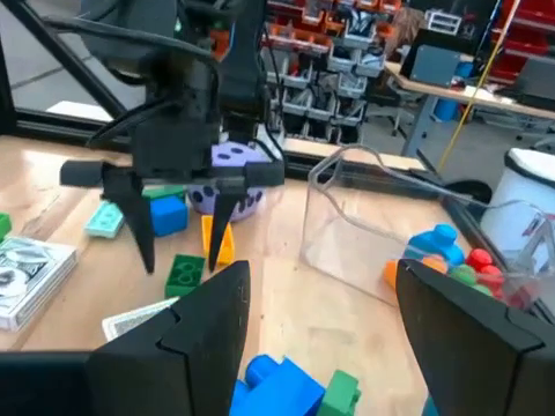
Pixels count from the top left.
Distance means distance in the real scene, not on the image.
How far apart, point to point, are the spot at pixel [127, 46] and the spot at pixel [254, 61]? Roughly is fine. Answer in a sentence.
It's about 30cm.

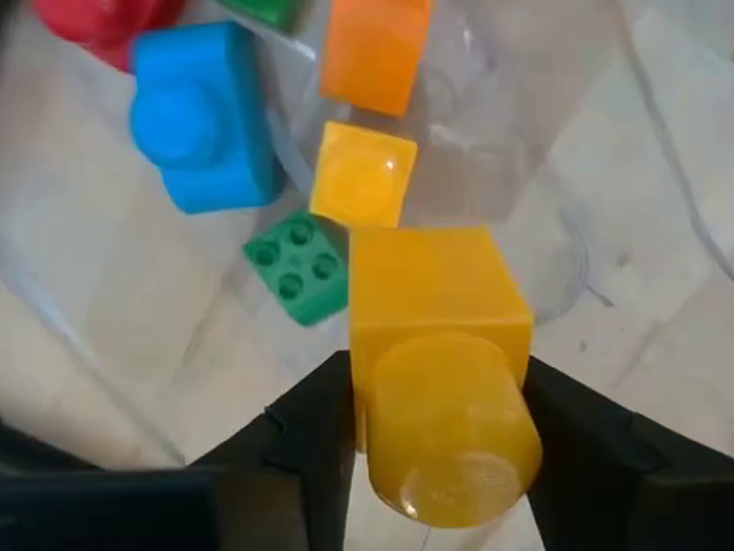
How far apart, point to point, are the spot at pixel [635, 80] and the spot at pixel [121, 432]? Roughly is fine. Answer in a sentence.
It's about 27cm.

